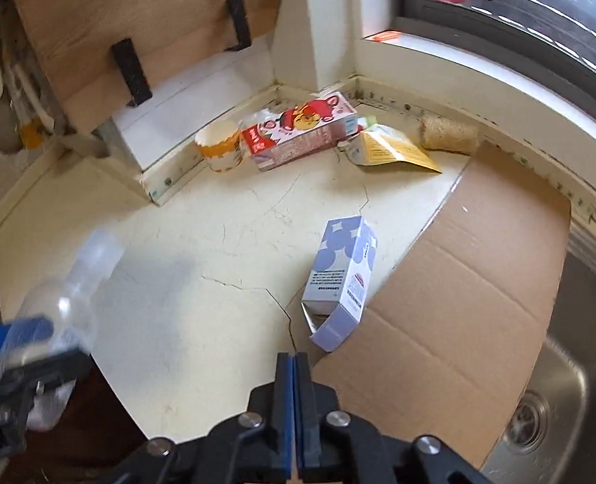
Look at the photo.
The pale blue carton at (342,280) is at a depth of 8 inches.
Between the flattened cardboard sheet at (471,290) and the twine roll at (450,137), the one that comes first in depth is the flattened cardboard sheet.
The paper cup at (220,149) and the pale blue carton at (342,280) sit about 9 inches from each other.
Between pixel (253,291) and the paper cup at (220,149), the one more in the foreground is pixel (253,291).
Between pixel (409,406) and the cream counter at (194,261), the one more in the foreground is pixel (409,406).
The depth at the yellow pouch at (390,149) is 12 inches.
The difference in camera distance, pixel (345,40) minus pixel (307,263), is 4 inches.
The z-distance from the camera to pixel (484,385) is 7 inches.
